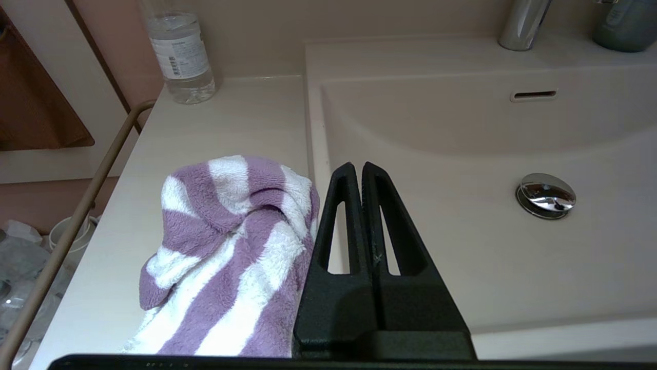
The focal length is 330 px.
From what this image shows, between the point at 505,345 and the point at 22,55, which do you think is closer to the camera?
the point at 505,345

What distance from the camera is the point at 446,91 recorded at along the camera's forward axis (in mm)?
437

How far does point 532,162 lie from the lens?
0.458m

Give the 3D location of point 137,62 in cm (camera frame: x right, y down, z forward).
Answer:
(-28.6, -18.9, 49.4)

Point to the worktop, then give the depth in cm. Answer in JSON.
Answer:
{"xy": [231, 118], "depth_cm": 45.6}

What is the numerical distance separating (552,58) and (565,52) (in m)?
0.031

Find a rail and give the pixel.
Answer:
[77,221]

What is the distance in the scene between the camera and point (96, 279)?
0.960ft

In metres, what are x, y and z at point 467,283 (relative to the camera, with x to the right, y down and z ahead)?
(0.142, 0.097, 0.340)

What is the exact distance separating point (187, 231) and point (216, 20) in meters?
0.395

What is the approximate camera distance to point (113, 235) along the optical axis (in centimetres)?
32.5

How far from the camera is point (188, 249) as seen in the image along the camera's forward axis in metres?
0.228

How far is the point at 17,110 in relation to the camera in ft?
1.635

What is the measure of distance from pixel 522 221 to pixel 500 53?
0.777 feet

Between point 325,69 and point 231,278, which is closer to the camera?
point 231,278

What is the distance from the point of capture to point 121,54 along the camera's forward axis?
48.5 centimetres

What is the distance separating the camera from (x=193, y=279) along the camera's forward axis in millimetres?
225

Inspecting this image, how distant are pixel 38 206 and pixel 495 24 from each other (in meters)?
0.925

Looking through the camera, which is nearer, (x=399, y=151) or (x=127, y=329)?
(x=127, y=329)

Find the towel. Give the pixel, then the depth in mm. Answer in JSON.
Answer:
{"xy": [231, 257], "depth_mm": 236}
